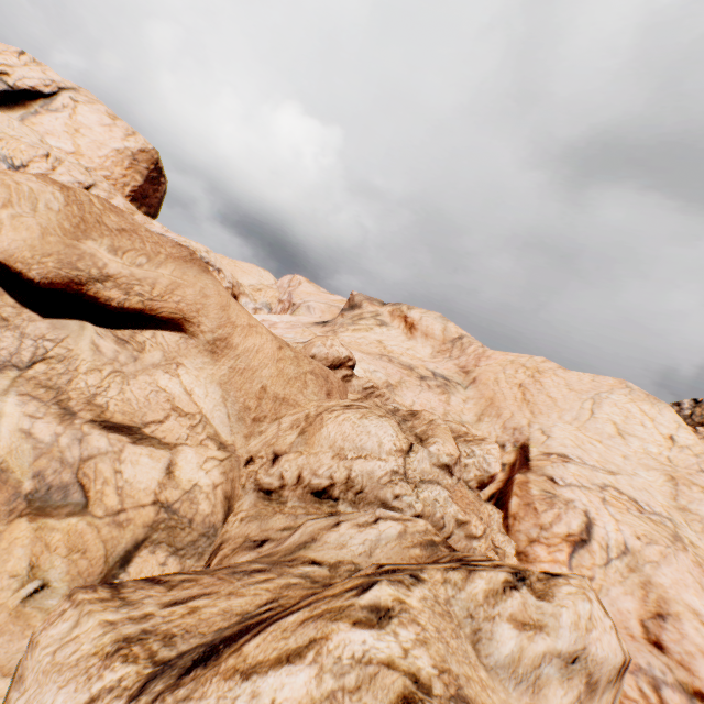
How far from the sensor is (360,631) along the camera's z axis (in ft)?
10.6

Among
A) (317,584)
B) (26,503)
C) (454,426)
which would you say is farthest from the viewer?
(454,426)

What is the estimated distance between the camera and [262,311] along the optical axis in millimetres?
56531

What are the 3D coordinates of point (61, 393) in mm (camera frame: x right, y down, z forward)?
(-7446, 1056, 9008)

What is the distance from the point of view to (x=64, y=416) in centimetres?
823

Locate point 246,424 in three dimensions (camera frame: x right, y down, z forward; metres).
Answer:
(-3.62, 2.49, 12.14)

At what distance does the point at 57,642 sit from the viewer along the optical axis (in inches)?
174

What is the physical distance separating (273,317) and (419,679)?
4092cm

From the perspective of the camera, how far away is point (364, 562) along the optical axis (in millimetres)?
6477

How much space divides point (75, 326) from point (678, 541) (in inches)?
825

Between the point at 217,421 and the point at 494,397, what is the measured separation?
57.6 feet

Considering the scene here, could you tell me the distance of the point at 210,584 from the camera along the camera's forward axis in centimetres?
555

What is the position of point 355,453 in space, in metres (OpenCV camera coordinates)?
(0.11, 2.91, 10.08)

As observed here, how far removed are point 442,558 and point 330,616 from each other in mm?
3758

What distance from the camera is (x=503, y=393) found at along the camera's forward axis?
22.7 meters

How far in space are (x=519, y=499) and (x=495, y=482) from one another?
2888mm

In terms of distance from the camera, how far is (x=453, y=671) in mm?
3256

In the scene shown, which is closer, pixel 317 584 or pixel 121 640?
pixel 121 640

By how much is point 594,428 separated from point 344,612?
64.6 feet

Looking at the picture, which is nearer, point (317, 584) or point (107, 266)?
point (317, 584)

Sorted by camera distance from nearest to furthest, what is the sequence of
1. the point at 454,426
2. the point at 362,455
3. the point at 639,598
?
the point at 362,455 < the point at 639,598 < the point at 454,426

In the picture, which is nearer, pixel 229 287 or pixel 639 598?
pixel 639 598

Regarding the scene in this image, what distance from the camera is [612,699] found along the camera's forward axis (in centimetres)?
434
